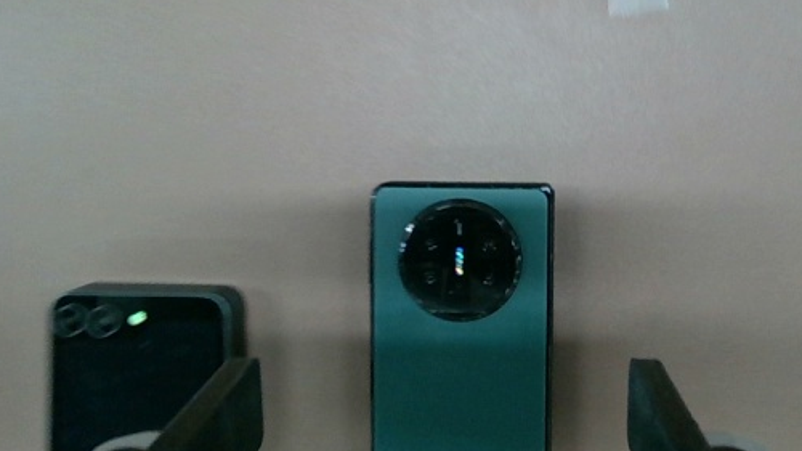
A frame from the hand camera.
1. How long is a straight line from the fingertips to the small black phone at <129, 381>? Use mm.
~149 mm
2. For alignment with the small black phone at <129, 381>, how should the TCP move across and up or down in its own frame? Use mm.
left: 126 mm, down: 37 mm
